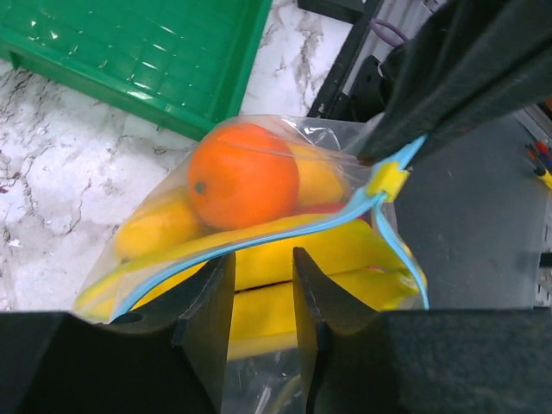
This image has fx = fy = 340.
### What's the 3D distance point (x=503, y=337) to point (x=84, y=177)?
roughly 34.7cm

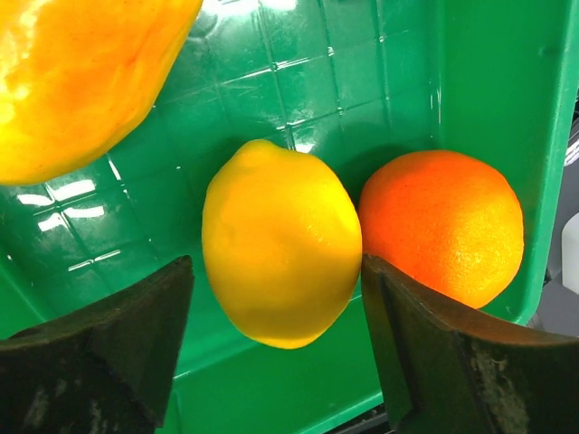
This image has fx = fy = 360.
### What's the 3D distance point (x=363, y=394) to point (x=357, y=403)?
roughly 0.5cm

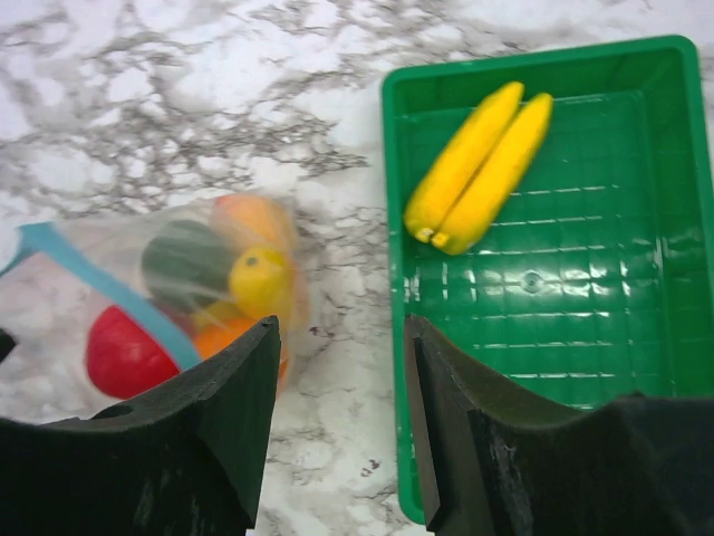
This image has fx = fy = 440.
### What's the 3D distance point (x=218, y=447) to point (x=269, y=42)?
roughly 47.4cm

